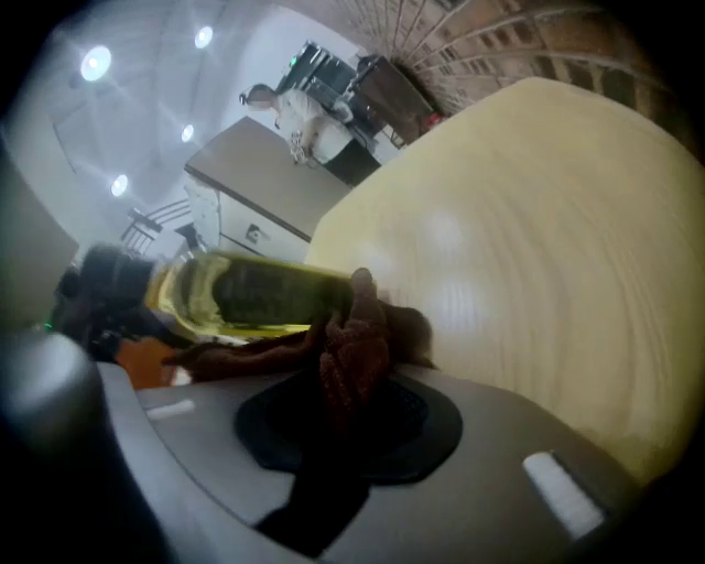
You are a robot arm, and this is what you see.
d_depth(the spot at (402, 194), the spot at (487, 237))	0.115 m
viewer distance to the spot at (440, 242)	0.137 m
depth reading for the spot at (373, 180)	0.331 m
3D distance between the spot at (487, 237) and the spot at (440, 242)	0.041 m
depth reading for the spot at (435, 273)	0.128 m
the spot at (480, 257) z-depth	0.103 m
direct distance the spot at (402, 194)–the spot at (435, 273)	0.146 m
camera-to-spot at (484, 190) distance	0.120 m
